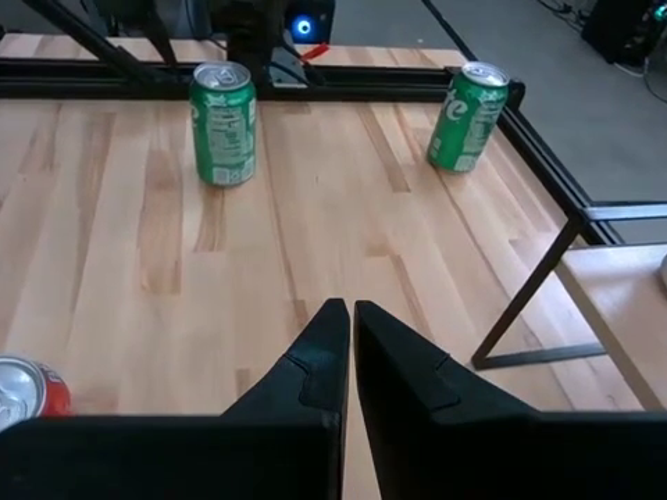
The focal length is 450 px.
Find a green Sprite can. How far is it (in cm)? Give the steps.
Location: (478, 88)
Edges: (450, 170), (488, 64)
Apparent size = √((488 - 450)² + (170 - 64)²) = 113 px
Real size ≈ 12.5 cm
Depth = focal length · real size / apparent size = 450 · 12.5 / 113 = 49.8 cm
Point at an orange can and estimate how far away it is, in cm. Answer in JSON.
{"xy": [3, 389], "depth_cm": 21.2}
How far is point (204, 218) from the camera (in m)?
0.470
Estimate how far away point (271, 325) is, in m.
0.392
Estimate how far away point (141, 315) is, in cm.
38.3
